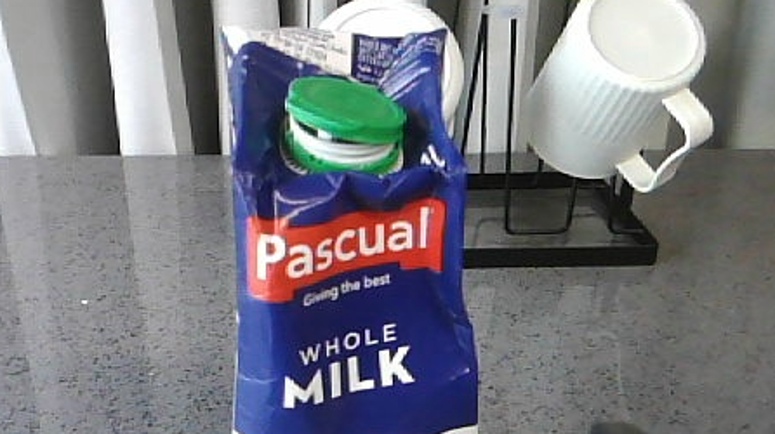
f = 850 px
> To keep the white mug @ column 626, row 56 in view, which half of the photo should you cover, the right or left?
left
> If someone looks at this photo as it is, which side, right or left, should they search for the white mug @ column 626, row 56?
right
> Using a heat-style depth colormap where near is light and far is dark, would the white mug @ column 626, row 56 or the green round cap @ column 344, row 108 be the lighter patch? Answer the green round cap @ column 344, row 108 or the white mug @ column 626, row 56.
the green round cap
